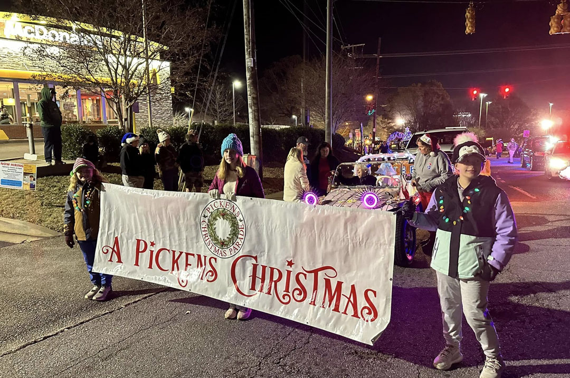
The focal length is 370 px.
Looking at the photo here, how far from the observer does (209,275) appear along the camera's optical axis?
4.05 m

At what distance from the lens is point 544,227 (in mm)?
7598

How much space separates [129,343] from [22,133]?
2216 cm

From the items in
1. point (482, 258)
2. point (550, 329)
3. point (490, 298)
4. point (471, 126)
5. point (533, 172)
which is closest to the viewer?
point (482, 258)

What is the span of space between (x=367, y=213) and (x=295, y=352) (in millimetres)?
1458

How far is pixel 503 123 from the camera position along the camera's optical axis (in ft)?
247

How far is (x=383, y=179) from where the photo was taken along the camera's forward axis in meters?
6.36

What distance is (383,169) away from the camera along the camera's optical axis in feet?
23.5

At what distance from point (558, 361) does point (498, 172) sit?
60.2 feet

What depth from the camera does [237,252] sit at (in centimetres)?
387

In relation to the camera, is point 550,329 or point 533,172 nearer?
point 550,329

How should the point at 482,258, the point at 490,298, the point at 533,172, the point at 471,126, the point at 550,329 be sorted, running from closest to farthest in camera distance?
the point at 482,258
the point at 550,329
the point at 490,298
the point at 533,172
the point at 471,126

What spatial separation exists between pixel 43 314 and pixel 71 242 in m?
0.87

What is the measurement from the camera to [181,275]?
13.8 feet

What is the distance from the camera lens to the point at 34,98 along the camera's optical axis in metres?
22.2

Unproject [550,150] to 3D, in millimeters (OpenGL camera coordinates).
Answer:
(10910, 1563, -15281)

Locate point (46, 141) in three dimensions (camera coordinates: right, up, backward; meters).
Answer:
(-6.53, 1.30, -10.16)

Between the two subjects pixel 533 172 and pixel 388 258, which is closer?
pixel 388 258

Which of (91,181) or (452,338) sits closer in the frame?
(452,338)

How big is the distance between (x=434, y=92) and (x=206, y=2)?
64798 millimetres

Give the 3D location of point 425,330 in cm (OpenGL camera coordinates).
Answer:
(141, -142, -373)

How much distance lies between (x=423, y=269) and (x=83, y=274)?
506cm

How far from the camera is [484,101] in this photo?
2653 inches
